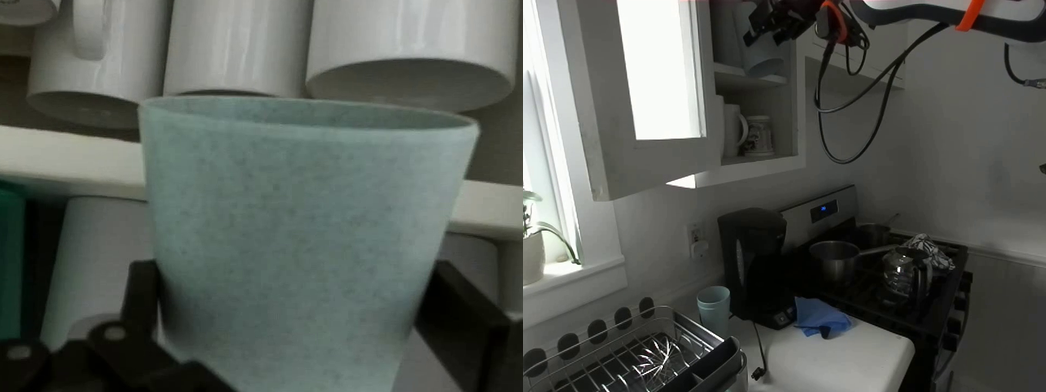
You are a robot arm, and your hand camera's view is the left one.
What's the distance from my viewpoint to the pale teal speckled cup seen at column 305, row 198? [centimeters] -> 12.1
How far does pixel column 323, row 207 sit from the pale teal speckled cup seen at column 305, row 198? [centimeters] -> 0.4
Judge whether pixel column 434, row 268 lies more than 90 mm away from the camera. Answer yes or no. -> yes
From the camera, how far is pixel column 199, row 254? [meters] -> 0.134
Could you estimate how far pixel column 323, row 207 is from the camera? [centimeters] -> 12.2
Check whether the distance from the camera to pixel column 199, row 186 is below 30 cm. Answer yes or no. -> yes
